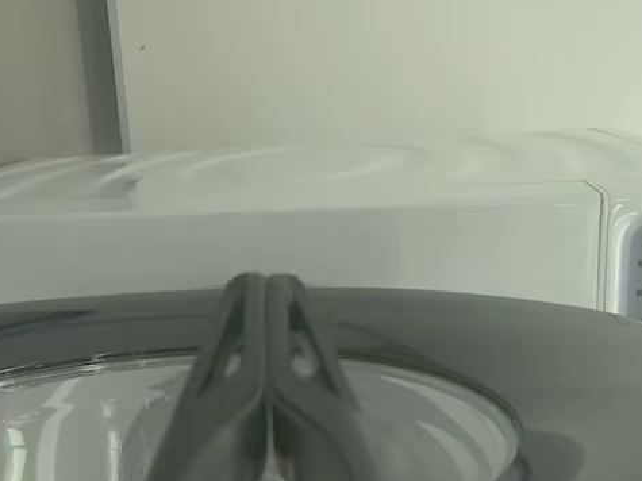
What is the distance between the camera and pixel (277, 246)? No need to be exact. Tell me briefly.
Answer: Depth: 43 cm.
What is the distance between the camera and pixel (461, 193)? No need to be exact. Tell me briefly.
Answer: Depth: 43 cm.
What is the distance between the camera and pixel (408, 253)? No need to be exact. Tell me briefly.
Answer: Depth: 43 cm.
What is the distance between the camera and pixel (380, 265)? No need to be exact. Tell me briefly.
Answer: Depth: 43 cm.
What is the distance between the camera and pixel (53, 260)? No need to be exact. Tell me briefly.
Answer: Depth: 44 cm.
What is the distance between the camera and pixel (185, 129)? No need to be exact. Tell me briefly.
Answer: Depth: 91 cm.
